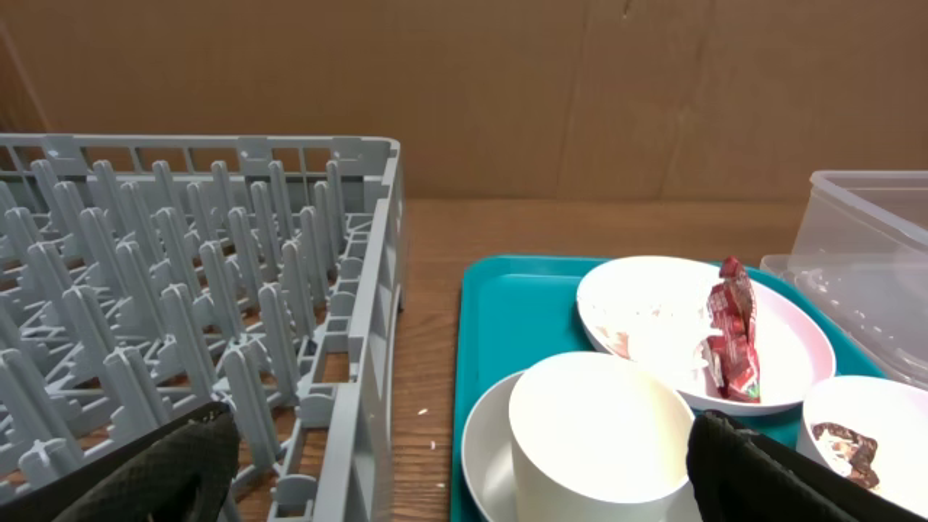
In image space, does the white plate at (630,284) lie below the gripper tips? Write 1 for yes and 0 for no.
0
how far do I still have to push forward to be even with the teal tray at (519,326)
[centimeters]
25.2 cm
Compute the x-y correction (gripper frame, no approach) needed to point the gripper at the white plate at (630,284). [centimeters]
right: 14.9 cm, then down: 13.3 cm
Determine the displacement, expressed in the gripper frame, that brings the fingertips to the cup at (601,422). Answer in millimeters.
right: 57 mm, then down: 73 mm, then forward: 75 mm
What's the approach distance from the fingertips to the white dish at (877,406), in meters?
0.137 m
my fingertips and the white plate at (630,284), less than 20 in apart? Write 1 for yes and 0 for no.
1
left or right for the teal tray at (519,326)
right
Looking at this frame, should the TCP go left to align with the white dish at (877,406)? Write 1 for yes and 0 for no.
0
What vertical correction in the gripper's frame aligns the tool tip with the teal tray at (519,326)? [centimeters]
down: 14.4 cm
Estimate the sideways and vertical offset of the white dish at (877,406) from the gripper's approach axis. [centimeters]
right: 24.2 cm, then down: 12.3 cm
